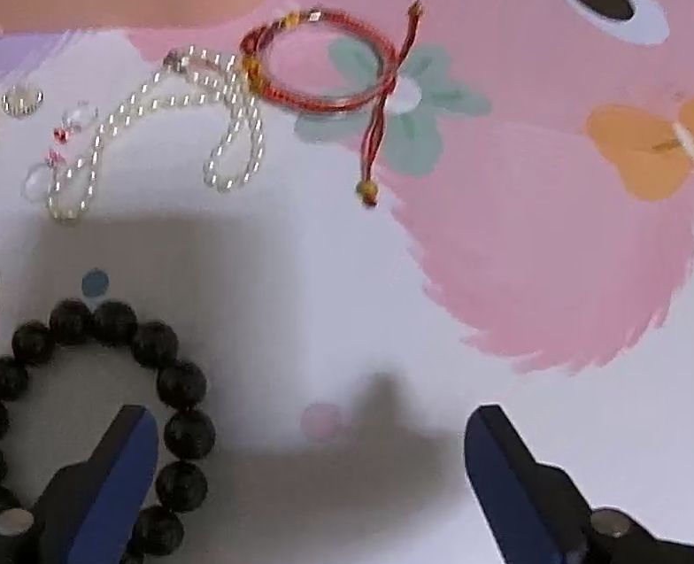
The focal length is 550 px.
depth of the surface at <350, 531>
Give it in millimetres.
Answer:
I'd say 149 millimetres.
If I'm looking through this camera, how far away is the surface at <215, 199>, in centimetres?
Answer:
The surface at <215, 199> sits about 18.9 centimetres away.
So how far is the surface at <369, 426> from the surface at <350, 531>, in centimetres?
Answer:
Around 3.3 centimetres.
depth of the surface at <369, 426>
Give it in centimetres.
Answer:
Roughly 16.2 centimetres.
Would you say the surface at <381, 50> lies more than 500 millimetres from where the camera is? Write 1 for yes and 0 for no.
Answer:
0
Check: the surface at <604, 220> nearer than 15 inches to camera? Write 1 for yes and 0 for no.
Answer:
1
